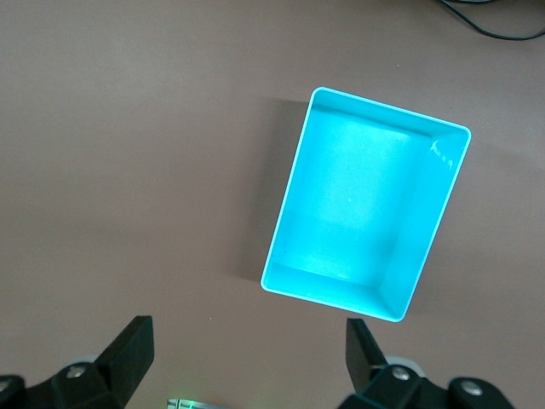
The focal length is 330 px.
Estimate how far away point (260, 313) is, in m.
0.643
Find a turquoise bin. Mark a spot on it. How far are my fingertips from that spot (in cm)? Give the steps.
Where the fingertips would meet: at (252, 325), depth ≈ 16.4 cm
Turquoise bin: at (377, 165), depth ≈ 58.2 cm
Forward = object depth - fingertip depth = 58.2 - 16.4 = 41.8 cm
Right of the fingertips ≈ 19.3 cm
Down from the fingertips ≈ -13.1 cm
Straight-line distance = √(forward² + right² + down²) = √(41.8² + 19.3² + (-13.1)²) = 47.9 cm
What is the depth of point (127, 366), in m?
0.123
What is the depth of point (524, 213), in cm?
59.7
